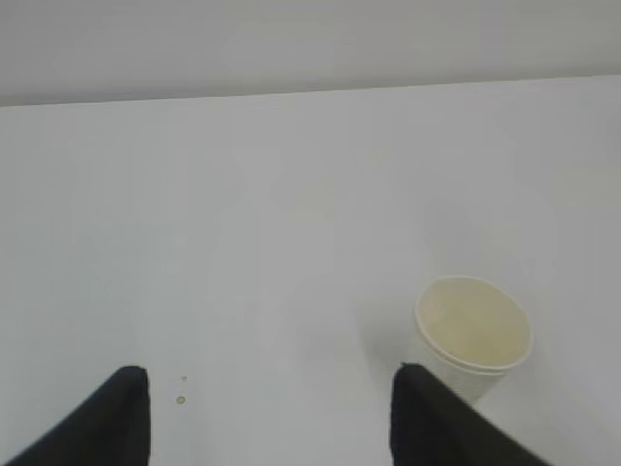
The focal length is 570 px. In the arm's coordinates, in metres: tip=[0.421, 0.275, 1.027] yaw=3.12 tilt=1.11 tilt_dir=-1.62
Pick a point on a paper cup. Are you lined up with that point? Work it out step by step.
Paper cup: pixel (470, 333)
Going straight down, the gripper lands: below the picture
Offset right in the picture ~ 0.159 m
Offset up in the picture ~ 0.174 m
Picture right, in the arm's axes = (cos(yaw), sin(yaw)) = (cos(3.12), sin(3.12)) = (-1.000, 0.022)
Picture up, in the arm's axes = (-sin(yaw), cos(yaw)) = (-0.022, -1.000)
Move = offset right * picture right + offset up * picture up = 0.159 * (-1.000, 0.022) + 0.174 * (-0.022, -1.000) = (-0.163, -0.171) m
Target = tip + move = (0.421, 0.275) + (-0.163, -0.171) = (0.258, 0.104) m
Distance to move = sqrt((-0.163)**2 + (-0.171)**2) = 0.236 m
Lined up (within 0.02 m)? 0.236 >= 0.02, so no
